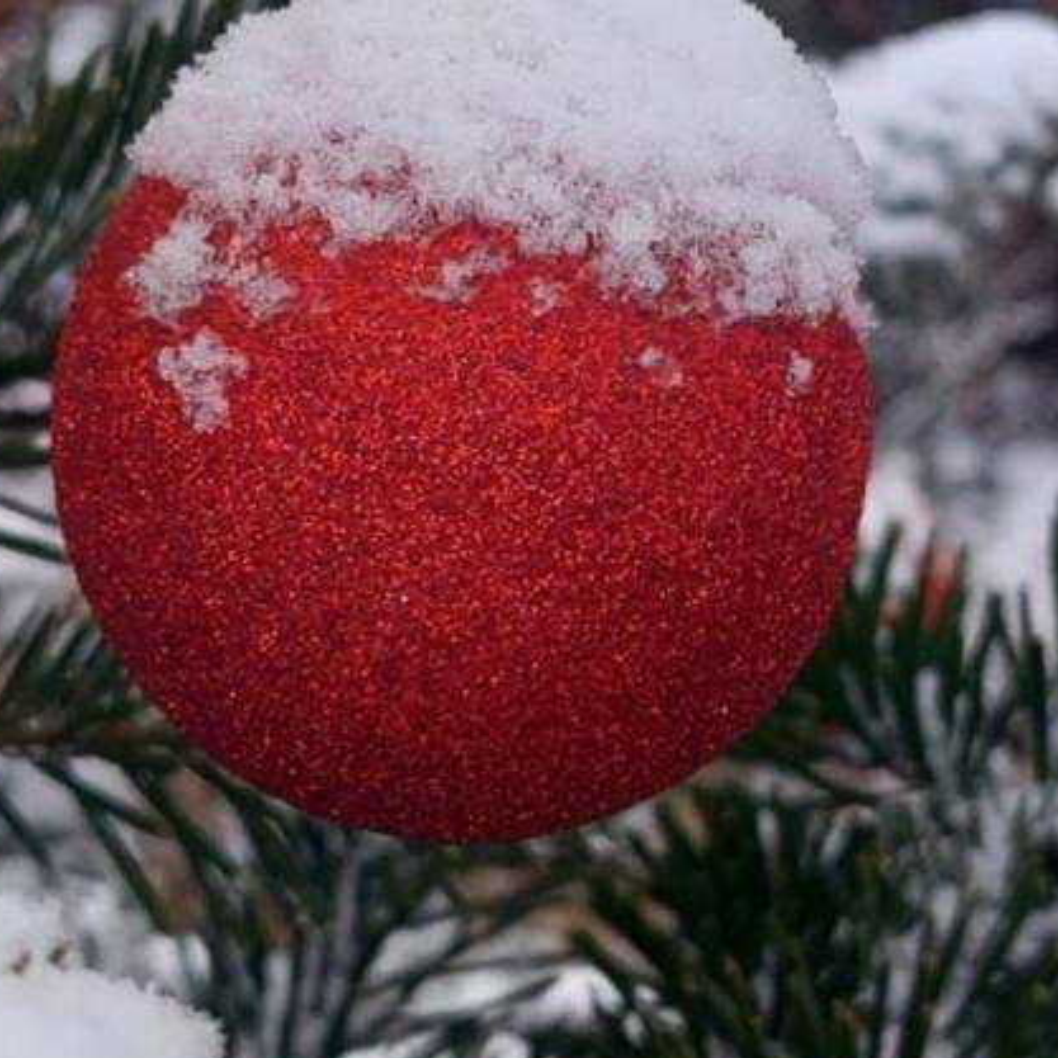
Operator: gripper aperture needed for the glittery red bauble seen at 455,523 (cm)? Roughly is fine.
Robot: Roughly 8 centimetres
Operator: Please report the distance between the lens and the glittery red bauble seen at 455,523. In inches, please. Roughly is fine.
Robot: Roughly 11 inches
